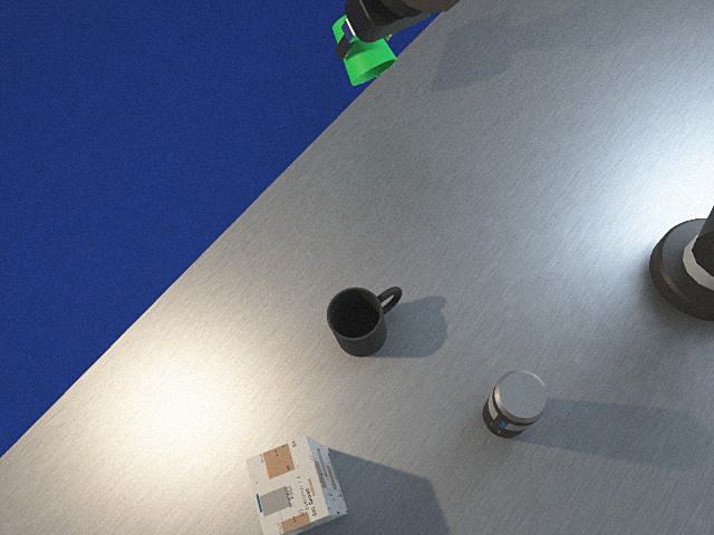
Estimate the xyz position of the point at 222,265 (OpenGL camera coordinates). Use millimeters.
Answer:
(-203, 3, -764)

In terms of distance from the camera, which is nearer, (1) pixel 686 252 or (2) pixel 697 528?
(2) pixel 697 528

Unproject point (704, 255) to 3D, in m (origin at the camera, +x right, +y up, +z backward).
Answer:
(0.384, 0.013, -0.559)

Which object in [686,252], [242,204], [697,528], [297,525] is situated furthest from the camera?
[242,204]

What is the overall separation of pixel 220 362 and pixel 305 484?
0.838 ft

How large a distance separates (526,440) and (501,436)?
0.033 meters

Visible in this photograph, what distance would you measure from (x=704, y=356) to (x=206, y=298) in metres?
0.664

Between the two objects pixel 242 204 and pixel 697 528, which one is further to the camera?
pixel 242 204

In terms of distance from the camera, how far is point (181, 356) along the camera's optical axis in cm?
71.1

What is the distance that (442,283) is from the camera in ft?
2.322

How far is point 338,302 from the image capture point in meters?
0.651

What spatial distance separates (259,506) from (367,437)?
0.577ft

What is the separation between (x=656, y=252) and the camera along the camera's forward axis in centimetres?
66.1

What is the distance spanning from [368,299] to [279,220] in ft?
0.723

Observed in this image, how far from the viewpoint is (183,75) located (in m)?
1.833

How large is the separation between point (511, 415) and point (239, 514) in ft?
1.158

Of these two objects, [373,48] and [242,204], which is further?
[242,204]

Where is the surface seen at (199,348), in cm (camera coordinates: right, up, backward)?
(-22.2, -11.4, -71.2)

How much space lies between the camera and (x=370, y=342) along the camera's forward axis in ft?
2.079

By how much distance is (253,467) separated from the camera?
0.514m

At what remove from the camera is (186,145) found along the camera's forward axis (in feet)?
5.542

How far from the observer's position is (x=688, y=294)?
62.4 centimetres

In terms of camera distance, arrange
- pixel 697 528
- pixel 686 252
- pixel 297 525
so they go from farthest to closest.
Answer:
pixel 686 252, pixel 697 528, pixel 297 525
